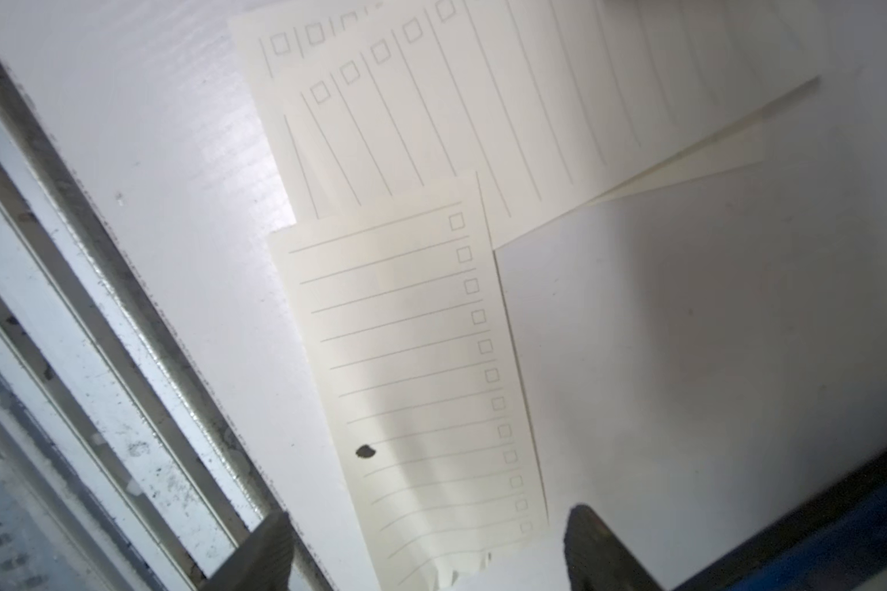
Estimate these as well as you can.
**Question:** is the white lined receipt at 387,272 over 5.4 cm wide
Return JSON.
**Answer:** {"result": true}

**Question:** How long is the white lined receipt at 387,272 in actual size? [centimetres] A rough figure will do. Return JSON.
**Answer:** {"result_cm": 14}

